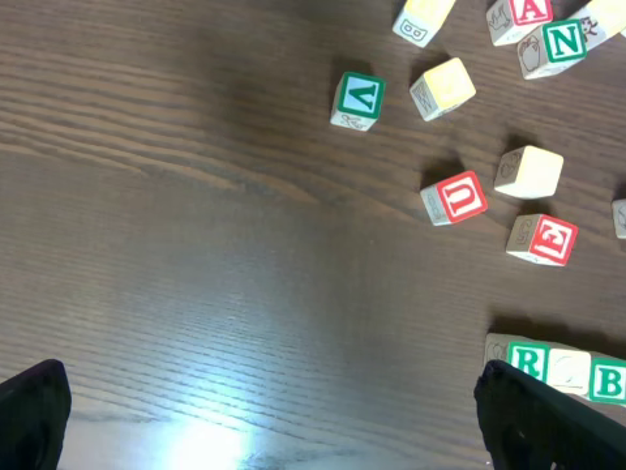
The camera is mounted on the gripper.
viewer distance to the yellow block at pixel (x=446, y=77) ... 30 cm
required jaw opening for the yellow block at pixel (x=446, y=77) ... 3 cm
